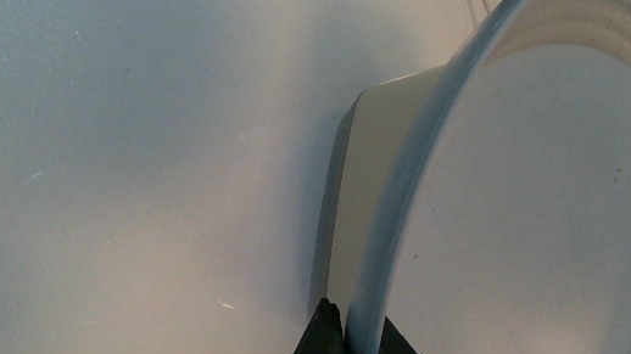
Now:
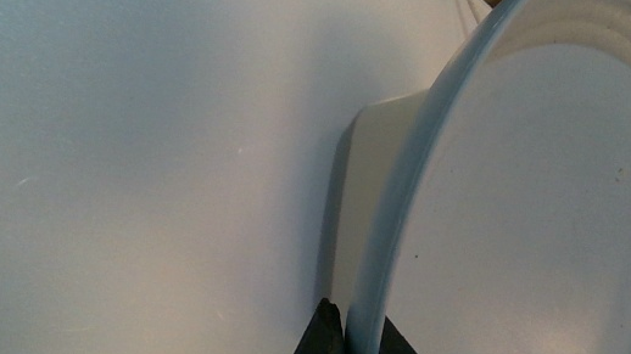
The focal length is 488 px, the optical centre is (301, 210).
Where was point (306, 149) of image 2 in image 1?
[306, 129]
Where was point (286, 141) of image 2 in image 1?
[285, 121]
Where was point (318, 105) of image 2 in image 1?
[319, 85]
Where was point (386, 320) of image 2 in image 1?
on the gripper
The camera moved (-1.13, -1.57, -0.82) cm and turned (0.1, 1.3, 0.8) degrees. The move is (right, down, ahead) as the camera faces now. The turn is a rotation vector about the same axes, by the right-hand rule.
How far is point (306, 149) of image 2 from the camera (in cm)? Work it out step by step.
In image 1: (306, 129)
Lens distortion: small
With the camera's turn undone = (306, 129) rotated by (-0.1, -1.3, -0.8) degrees = (294, 130)
Shift in y = 130 - 149 = -19 px
Pixels from centre = 130 - 210 = -80 px
Depth = (focal length × move down - pixels from centre × move ahead) / shift = (488 × (-1.57) - (-80) × (-0.82)) / (-19) = (-766.16 - 65.6) / (-19) = -831.76 / (-19) = 43.8 cm
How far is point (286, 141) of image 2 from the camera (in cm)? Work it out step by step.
In image 1: (285, 121)
Lens distortion: small
With the camera's turn undone = (285, 121) rotated by (-0.1, -1.3, -0.8) degrees = (273, 122)
Shift in y = 122 - 141 = -19 px
Pixels from centre = 122 - 210 = -88 px
Depth = (focal length × move down - pixels from centre × move ahead) / shift = (488 × (-1.57) - (-88) × (-0.82)) / (-19) = (-766.16 - 72.16) / (-19) = -838.32 / (-19) = 44.1 cm
